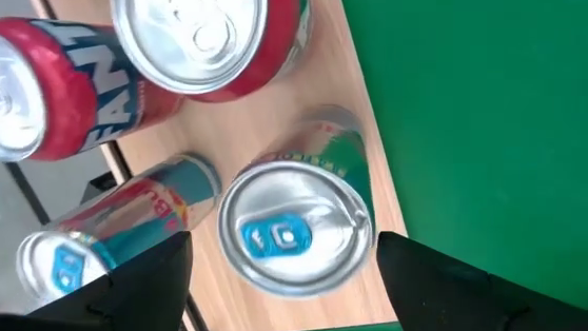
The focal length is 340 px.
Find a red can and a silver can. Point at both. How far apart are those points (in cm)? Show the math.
Red can: pixel (45, 91), depth: about 14.6 cm
Silver can: pixel (296, 226), depth: about 13.6 cm
Difference in the image plane: about 12.1 cm
Depth difference = 14.6 - 13.6 = 1.0 cm
Distance = sqrt(difference in the image plane^2 + depth difference^2) = sqrt(12.1^2 + 1.0^2) = 12.1 cm
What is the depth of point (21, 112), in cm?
14.9
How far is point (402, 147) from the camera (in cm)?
28.3
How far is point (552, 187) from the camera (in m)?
0.26
